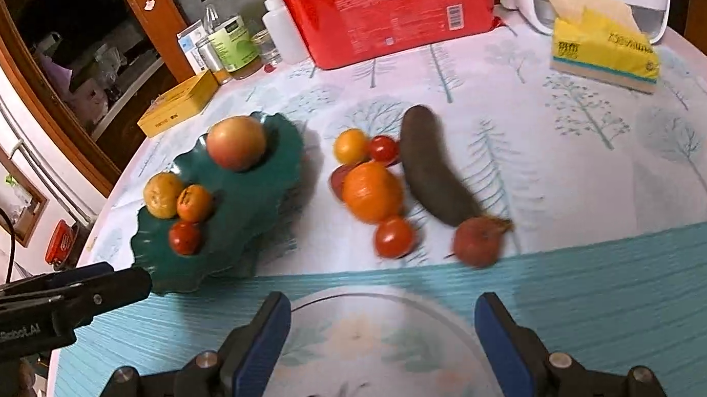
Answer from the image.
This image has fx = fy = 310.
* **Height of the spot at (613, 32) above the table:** 2.4 inches.
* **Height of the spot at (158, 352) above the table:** 0.0 inches.
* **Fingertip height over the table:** 2.8 inches.
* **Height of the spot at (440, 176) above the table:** 1.1 inches.
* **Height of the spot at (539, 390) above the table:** 4.3 inches.
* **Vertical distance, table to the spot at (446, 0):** 2.7 inches.
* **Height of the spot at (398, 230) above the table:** 0.9 inches.
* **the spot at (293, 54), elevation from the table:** 0.7 inches.
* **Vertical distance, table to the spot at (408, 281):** 0.0 inches.
